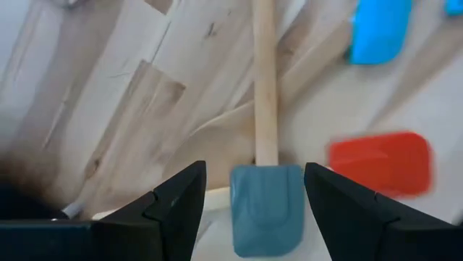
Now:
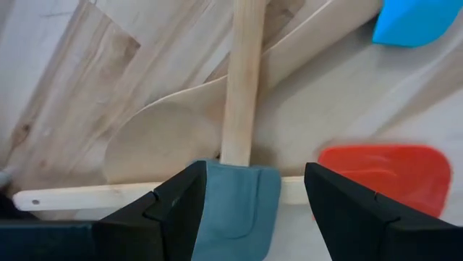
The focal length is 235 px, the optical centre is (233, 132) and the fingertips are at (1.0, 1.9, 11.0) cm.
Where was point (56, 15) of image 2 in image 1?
[121, 75]
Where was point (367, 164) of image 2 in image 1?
[365, 152]
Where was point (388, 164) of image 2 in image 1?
[380, 150]
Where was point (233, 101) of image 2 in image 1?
[260, 117]
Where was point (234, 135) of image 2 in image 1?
[264, 142]
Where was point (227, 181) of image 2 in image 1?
[262, 179]
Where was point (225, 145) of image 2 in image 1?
[258, 151]
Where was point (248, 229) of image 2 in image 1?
[284, 218]
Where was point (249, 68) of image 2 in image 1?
[269, 91]
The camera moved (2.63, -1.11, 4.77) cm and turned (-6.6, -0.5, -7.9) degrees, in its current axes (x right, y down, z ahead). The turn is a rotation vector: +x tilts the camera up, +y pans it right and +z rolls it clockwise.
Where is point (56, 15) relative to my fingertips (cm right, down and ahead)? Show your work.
In image 1: (121, 75)
Lens distortion: small
With the camera's turn undone = (121, 75) rotated by (6.6, 0.5, 7.9) degrees = (130, 30)
Parallax in x = 130 - 56 = 74 px
Pixels from centre = 130 - 233 = -103 px
Depth = (focal length × move right - pixels from centre × move ahead) / parallax = (235 × 2.63 - (-103) × 4.77) / 74 = (618.05 - (-491.31)) / 74 = 1109.36 / 74 = 15.0 cm
Right of the camera ≈ -11.4 cm
Down from the camera ≈ -7.6 cm
From the fingertips = (right, down, depth) - fingertips = (-11.4, -7.6, 15.0) - (1.0, 1.9, 11.0) = (-12.4, -9.5, 4.0) cm
Between the fingers? no
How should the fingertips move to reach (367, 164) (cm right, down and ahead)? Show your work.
In image 1: (365, 152)
Lens distortion: small
With the camera's turn undone = (365, 152) rotated by (6.6, 0.5, 7.9) degrees = (365, 143)
Parallax in y = 143 - 164 = -21 px
Pixels from centre = 143 - 132 = 11 px
Depth = (focal length × move down - pixels from centre × move ahead) / parallax = (235 × (-1.11) - 11 × 4.77) / (-21) = (-260.85 - 52.47) / (-21) = -313.32 / (-21) = 14.9 cm
Right of the camera = (x - centre x) × depth / focal length = (367 - 233) × 14.9 / 235 = 8.5 cm
Down from the camera = (y - centre y) × depth / focal length = (164 - 132) × 14.9 / 235 = 2.0 cm
From the fingertips = (right, down, depth) - fingertips = (8.5, 2.0, 14.9) - (1.0, 1.9, 11.0) = (7.5, 0.1, 3.9) cm
Between the fingers? no
